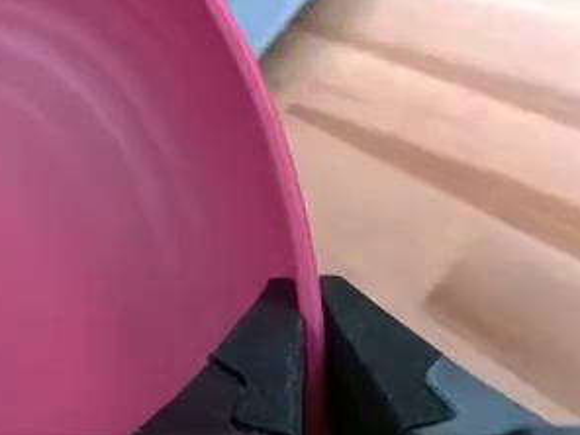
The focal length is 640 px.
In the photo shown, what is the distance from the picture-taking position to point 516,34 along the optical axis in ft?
0.880

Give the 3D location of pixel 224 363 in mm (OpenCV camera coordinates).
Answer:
(-8, 17, 73)

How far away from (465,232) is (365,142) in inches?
2.47

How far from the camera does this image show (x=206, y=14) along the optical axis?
0.112 m

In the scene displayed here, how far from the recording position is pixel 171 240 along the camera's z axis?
128 mm

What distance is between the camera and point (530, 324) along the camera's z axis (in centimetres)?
21.0

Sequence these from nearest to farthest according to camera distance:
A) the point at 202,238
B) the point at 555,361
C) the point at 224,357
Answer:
the point at 224,357
the point at 202,238
the point at 555,361

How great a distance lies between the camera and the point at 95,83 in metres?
0.136

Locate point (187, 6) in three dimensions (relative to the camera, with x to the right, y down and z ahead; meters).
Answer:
(-0.019, -0.040, 0.117)

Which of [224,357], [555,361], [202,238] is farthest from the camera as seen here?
[555,361]

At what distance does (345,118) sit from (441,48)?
52 millimetres

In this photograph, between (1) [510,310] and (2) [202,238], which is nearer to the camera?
(2) [202,238]

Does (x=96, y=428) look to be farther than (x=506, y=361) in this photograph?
No

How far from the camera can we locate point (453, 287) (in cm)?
22.7

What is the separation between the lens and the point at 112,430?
130mm

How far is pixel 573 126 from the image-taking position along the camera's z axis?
0.779 ft

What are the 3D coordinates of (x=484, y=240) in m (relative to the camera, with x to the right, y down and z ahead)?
(0.069, 0.008, 0.231)

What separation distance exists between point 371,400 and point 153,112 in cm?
8.1

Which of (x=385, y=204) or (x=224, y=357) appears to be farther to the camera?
(x=385, y=204)

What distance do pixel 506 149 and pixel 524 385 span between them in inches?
3.48

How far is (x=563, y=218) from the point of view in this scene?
0.222 m

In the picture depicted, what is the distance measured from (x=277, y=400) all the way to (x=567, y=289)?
6.75 inches
